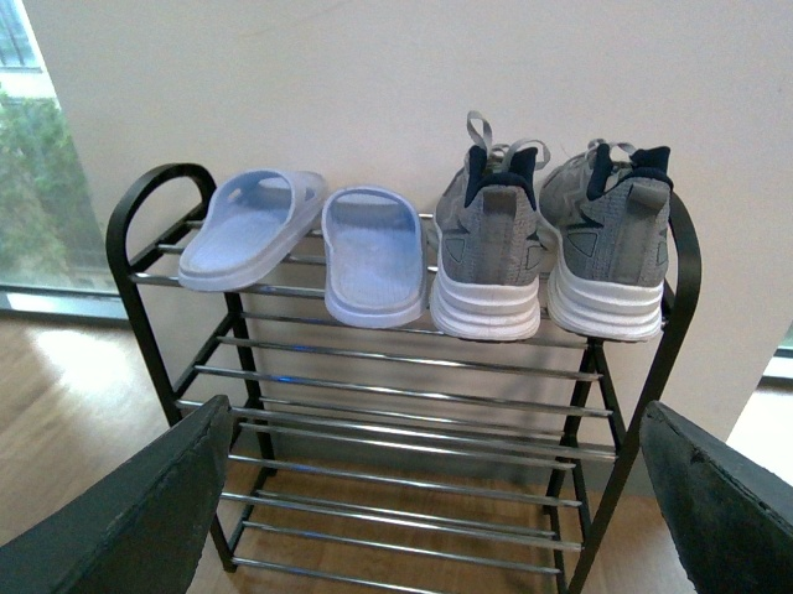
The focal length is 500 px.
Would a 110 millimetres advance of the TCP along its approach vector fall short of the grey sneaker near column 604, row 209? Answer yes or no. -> Yes.
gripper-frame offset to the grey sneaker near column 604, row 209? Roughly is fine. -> Right 12 centimetres, down 4 centimetres, forward 23 centimetres.
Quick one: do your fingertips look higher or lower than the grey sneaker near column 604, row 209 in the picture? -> Lower.
